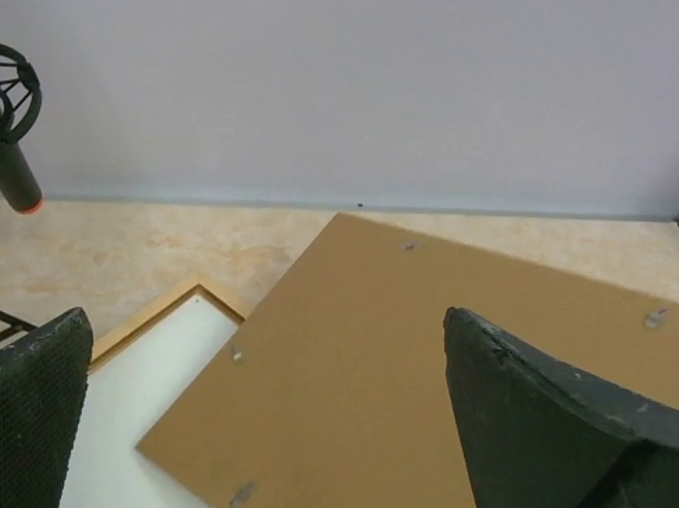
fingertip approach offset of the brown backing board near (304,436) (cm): 9.9
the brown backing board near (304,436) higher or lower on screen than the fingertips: lower
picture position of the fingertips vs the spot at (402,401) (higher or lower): higher
